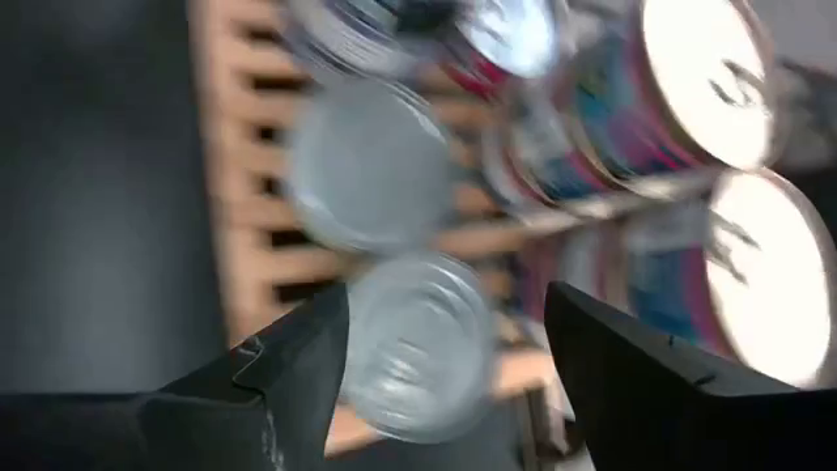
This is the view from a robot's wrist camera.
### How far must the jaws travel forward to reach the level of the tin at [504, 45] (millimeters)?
174mm.

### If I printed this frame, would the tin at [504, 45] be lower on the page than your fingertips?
No.

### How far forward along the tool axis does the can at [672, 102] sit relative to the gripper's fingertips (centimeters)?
7.0cm.

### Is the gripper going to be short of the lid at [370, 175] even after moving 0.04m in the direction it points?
Yes.

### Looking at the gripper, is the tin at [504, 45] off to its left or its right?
Right.

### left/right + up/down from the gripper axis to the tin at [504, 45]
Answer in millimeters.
Right by 41mm; up by 71mm.

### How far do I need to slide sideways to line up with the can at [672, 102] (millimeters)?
Right by 86mm.

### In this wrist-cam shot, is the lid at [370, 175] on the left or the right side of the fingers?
Left.

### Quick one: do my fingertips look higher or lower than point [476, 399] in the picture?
Higher.

